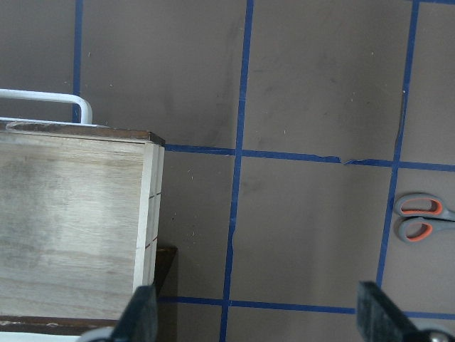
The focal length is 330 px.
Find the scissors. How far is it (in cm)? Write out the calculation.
Location: (431, 217)
Edge pixels: (422, 193), (428, 236)
Span in pixels = √((428 - 422)² + (236 - 193)²) = 43 px
Physical span ≈ 6.7 cm
Distance = focal length · physical span / span in pixels = 330 · 6.7 / 43 = 51.4 cm
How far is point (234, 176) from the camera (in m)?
0.50
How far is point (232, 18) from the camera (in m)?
0.47
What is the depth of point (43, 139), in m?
0.35
